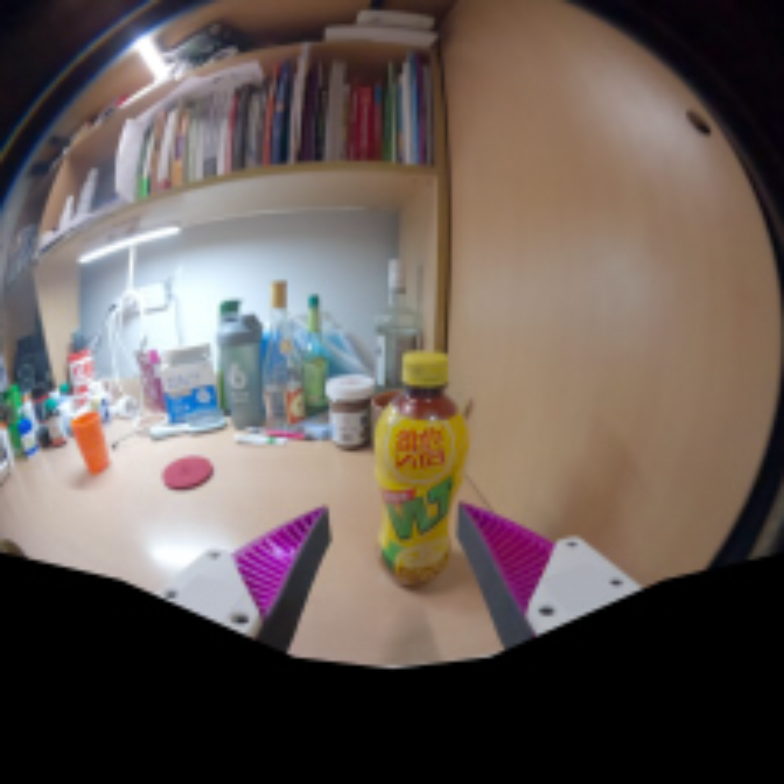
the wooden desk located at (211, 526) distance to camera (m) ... 0.288
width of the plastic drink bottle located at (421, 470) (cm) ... 5.9
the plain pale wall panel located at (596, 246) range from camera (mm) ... 177
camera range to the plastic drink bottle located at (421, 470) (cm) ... 19.8
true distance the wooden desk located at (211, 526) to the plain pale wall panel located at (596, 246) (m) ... 0.475
